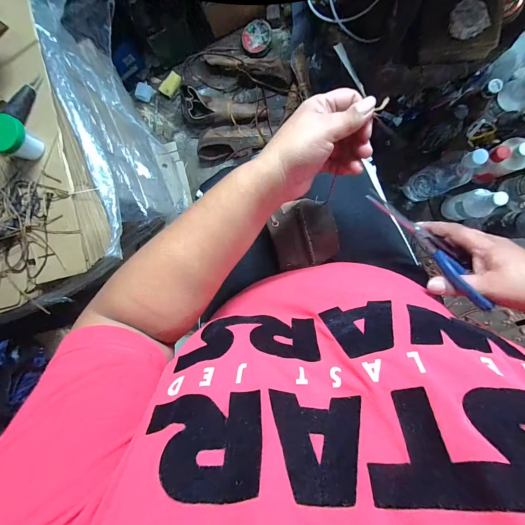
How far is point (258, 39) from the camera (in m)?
0.762
